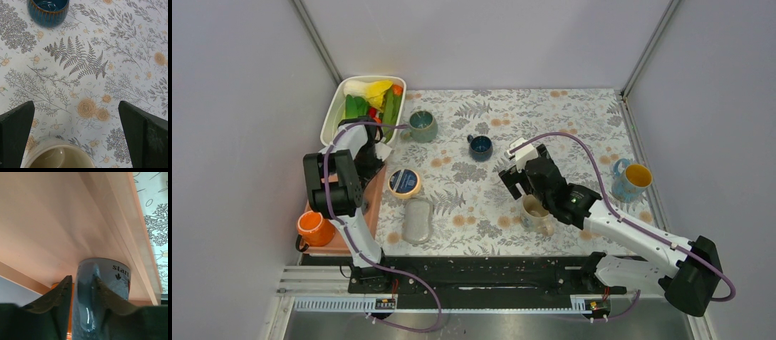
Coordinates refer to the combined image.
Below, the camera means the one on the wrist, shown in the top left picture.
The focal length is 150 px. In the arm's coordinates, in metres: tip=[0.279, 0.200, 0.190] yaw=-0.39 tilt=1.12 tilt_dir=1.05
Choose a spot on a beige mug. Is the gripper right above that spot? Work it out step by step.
Beige mug: at (58, 157)
Where the gripper would land: (54, 113)
Gap right in the picture ≈ 0.012 m
Gap up in the picture ≈ -0.087 m
Picture right, in the arm's axes = (cos(yaw), sin(yaw)) = (cos(-0.39), sin(-0.39)) = (0.925, -0.380)
Picture up, in the arm's axes = (-sin(yaw), cos(yaw)) = (0.380, 0.925)
Move = gap right × picture right + gap up × picture up = 0.012 × (0.925, -0.380) + (-0.087) × (0.380, 0.925) = (-0.022, -0.085) m
Target = tip + move = (0.279, 0.200) + (-0.022, -0.085) = (0.257, 0.115) m
Distance to move = √((-0.022)² + (-0.085)²) = 0.088 m
Lined up (within 0.02 m)? 0.088 ≥ 0.02, so no
